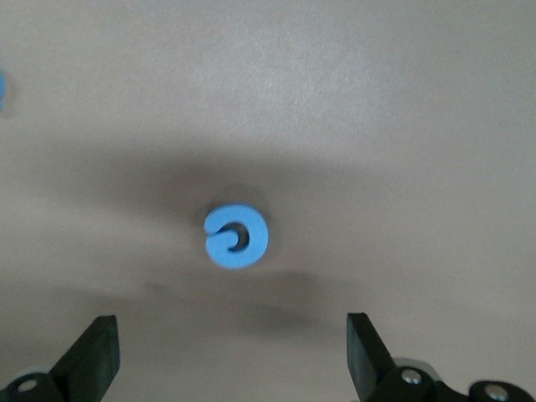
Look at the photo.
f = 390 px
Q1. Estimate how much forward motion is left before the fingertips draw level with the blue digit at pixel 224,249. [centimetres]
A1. About 4.2 cm along the axis.

